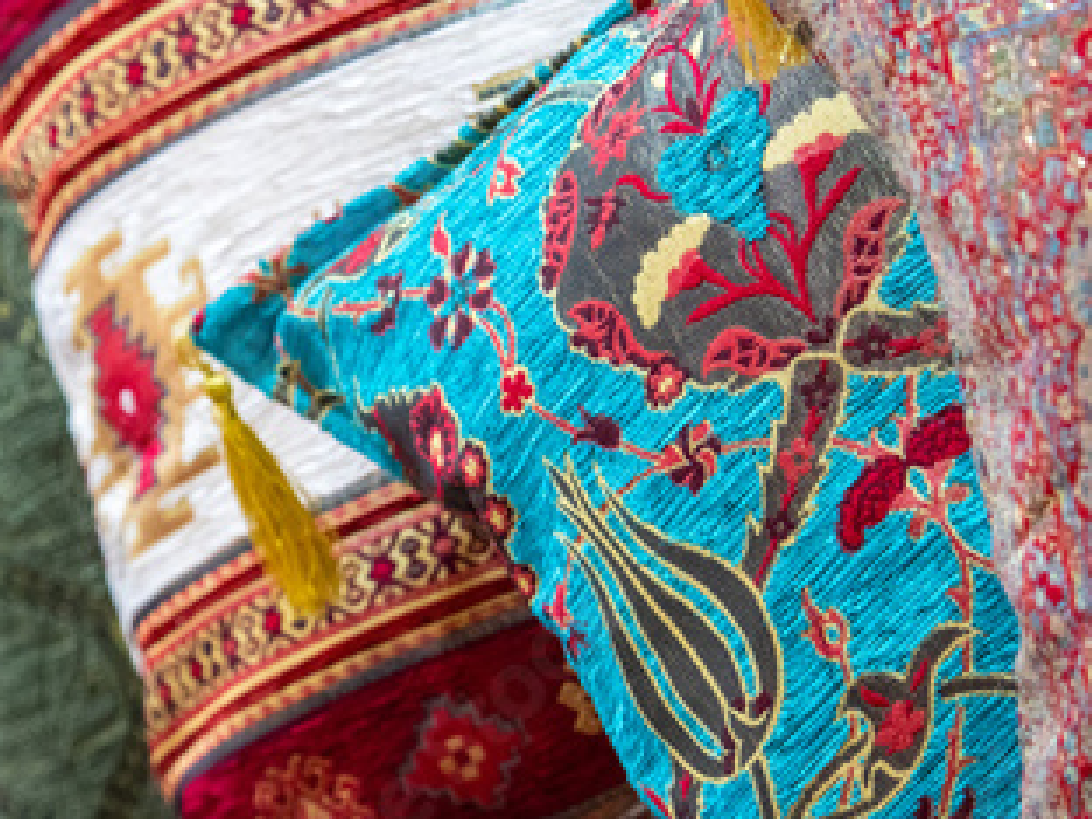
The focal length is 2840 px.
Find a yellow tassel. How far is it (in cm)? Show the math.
Location: (271, 502)
Edges: (187, 337), (323, 610)
Size in the image = √((323 - 187)² + (610 - 337)²) = 305 px
Real size ≈ 9.9 cm
Depth = focal length × real size / size in the image = 2840 × 9.9 / 305 = 92.2 cm
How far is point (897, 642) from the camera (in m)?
0.766
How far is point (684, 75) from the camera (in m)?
0.803
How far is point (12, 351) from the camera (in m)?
1.137
